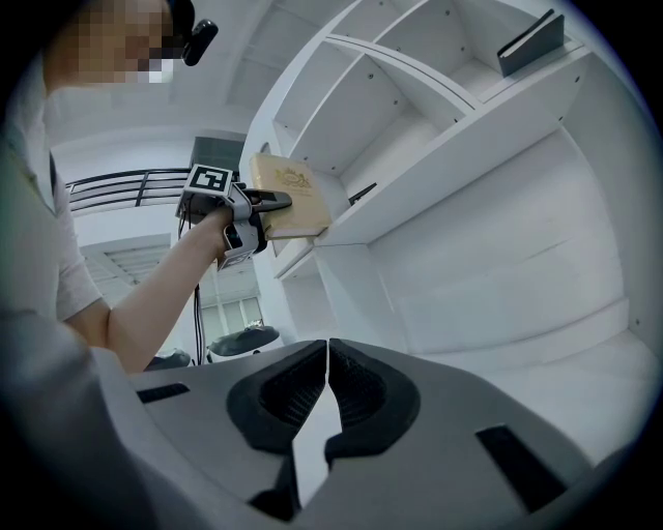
If I'm looking through this camera, how far away is the book at (300, 214) (millimetres)?
317

Let me know the depth of point (374, 176). (Unit: millimetres)
489

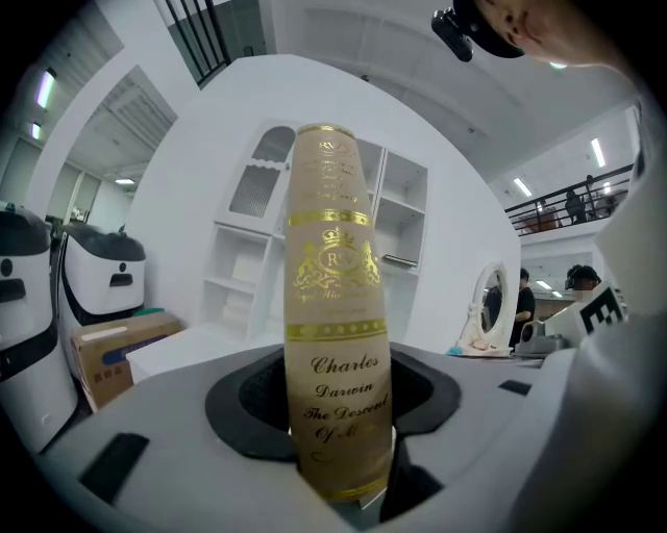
If I'm looking through this camera, how far away is point (253, 166) (millimetres)?
621

Let me know the depth of point (448, 343). (Unit: millimetres)
971

